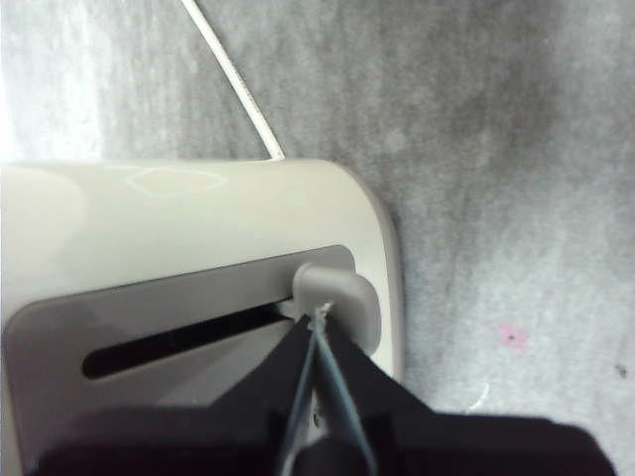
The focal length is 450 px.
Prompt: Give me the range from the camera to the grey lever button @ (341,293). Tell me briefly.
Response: About 13.4 cm.

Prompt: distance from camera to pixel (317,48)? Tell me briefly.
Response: About 23.0 cm.

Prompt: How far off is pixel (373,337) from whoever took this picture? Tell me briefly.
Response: Roughly 13.3 cm from the viewpoint.

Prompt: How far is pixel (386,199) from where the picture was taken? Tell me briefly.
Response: Looks like 20.9 cm.

